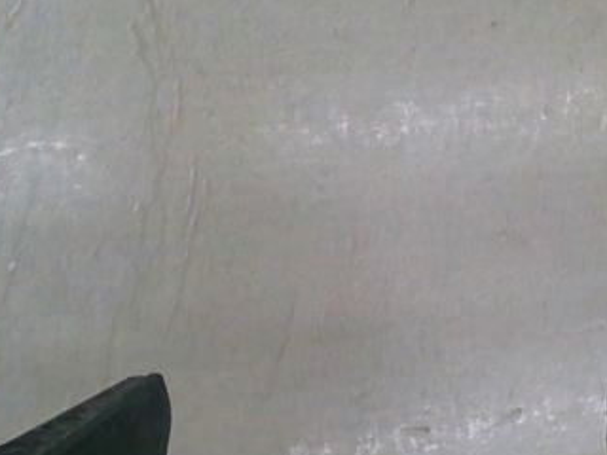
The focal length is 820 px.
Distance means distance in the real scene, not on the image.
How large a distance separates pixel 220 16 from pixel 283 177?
0.157 feet

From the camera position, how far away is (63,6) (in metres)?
0.234

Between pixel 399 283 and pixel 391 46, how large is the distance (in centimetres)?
7.0

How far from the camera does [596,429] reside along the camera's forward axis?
25.1 centimetres

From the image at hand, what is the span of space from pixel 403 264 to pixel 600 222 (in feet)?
0.213

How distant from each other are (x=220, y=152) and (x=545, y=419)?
0.423ft

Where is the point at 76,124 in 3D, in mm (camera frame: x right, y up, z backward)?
(-60, 28, -235)

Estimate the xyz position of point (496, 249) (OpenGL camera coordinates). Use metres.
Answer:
(0.059, -0.007, -0.246)

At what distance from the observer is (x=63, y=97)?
9.25 inches

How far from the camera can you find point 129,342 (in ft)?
0.783

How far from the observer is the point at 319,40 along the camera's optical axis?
0.239 meters

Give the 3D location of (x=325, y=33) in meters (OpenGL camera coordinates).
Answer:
(0.007, 0.056, -0.239)

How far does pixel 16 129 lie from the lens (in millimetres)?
234

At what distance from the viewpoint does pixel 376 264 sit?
24.3 cm

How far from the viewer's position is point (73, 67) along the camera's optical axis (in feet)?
0.770

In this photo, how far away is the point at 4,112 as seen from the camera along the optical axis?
0.234 meters

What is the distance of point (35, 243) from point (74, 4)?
0.066 m

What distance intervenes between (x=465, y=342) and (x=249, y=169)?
83 mm
